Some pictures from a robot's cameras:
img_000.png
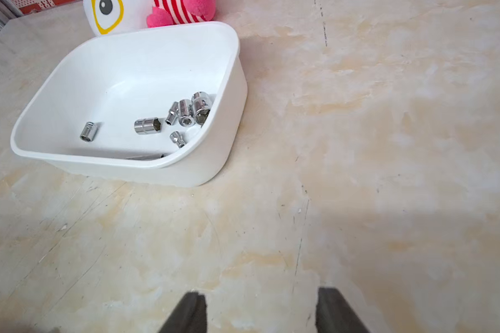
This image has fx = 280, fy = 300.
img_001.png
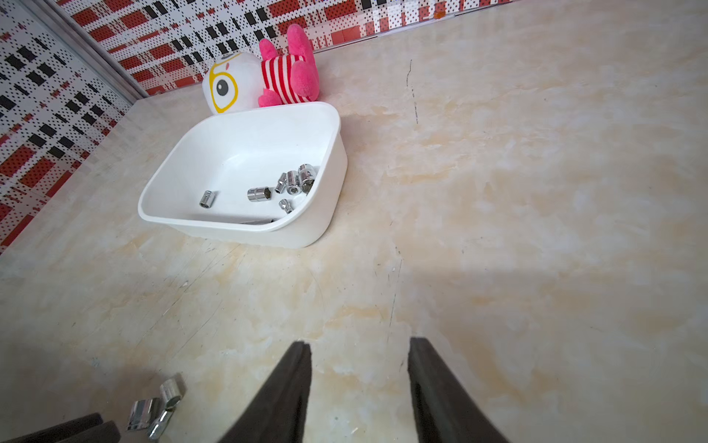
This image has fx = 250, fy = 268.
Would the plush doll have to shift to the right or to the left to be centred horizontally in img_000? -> right
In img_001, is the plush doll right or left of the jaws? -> left
